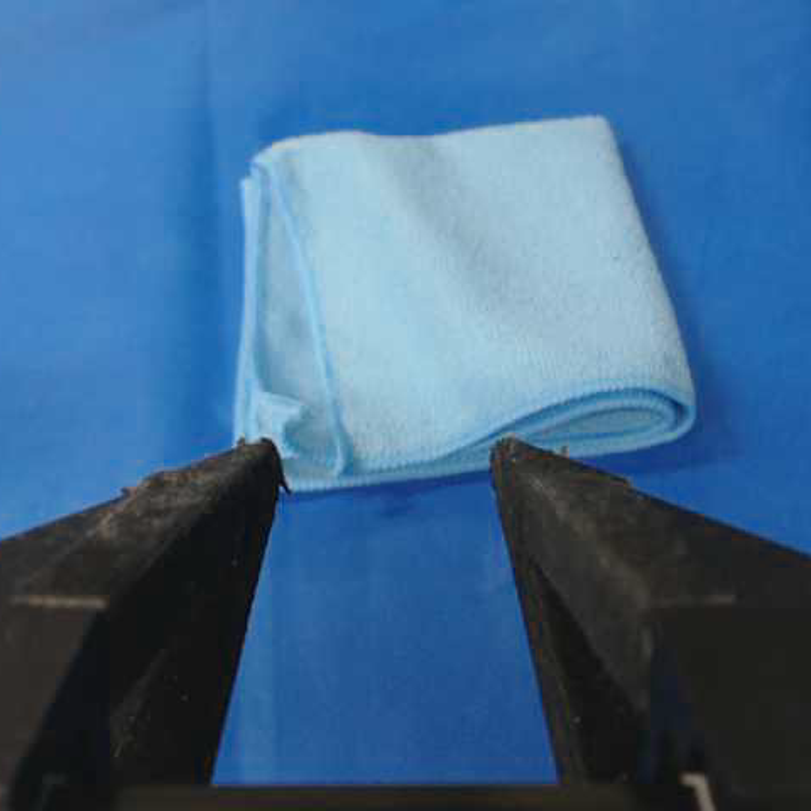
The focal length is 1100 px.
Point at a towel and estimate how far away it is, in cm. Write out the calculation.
Pixel: (453, 288)
Edge pixels: (243, 320), (657, 273)
Span in the image = sqrt((657 - 243)^2 + (320 - 273)^2) = 417 px
True span ≈ 14.6 cm
Distance = focal length * true span / span in the image = 1100 * 14.6 / 417 = 38.5 cm
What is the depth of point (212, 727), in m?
0.121
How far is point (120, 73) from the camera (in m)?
0.517
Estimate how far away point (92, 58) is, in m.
0.526
